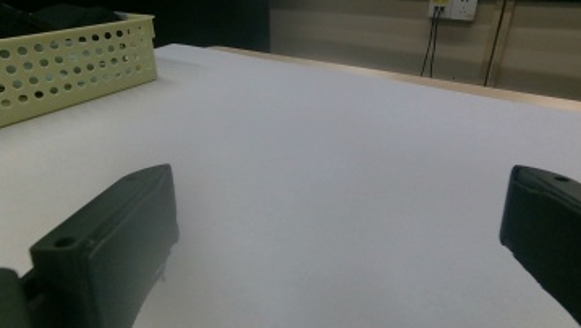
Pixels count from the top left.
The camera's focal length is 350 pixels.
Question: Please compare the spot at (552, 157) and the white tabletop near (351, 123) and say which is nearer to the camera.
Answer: The spot at (552, 157) is in front.

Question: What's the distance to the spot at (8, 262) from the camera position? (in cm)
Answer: About 20.8 cm from the camera.

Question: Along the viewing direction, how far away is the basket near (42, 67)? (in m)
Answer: Depth: 0.382 m.

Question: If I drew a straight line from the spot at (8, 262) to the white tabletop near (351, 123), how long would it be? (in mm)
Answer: It's about 277 mm.

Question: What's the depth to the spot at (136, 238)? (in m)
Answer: Somewhere near 0.071 m.

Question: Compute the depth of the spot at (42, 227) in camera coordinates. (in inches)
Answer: It's roughly 9.2 in from the lens.

